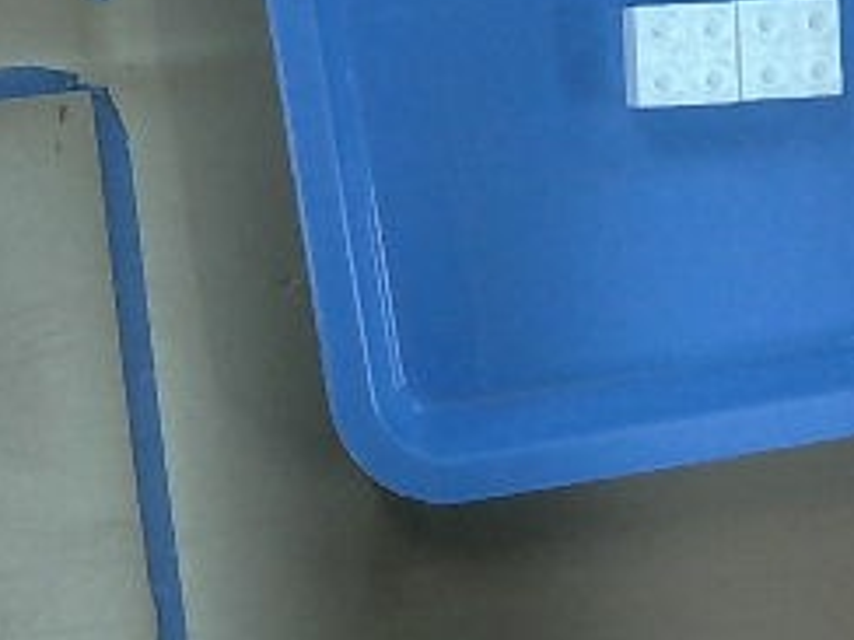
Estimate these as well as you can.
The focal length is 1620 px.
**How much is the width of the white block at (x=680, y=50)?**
36 mm.

